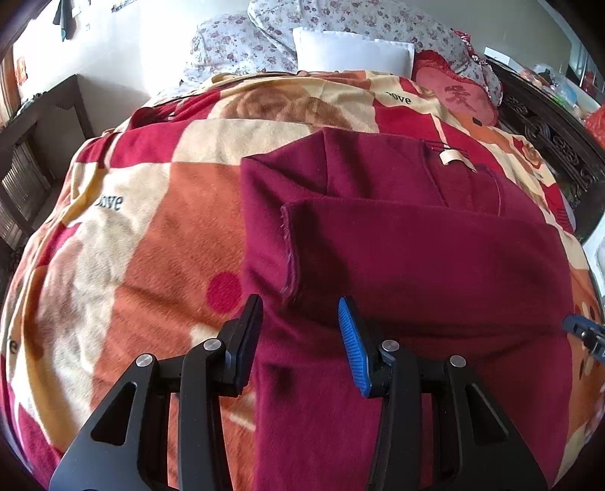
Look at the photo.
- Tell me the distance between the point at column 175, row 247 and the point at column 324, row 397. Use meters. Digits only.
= 0.160
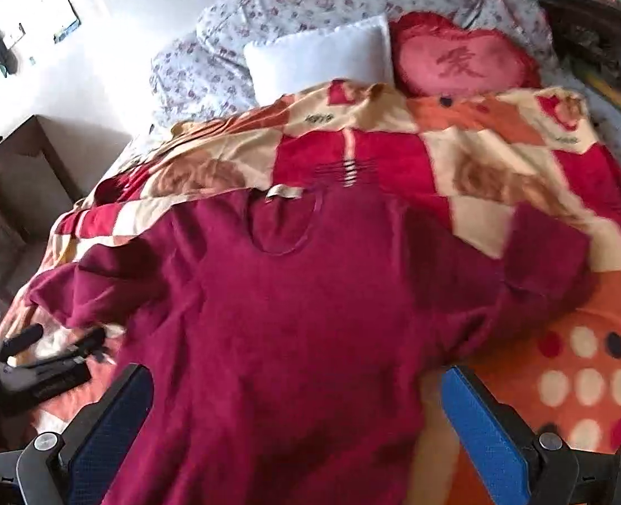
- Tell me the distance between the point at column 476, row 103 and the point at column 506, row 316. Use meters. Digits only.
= 0.489
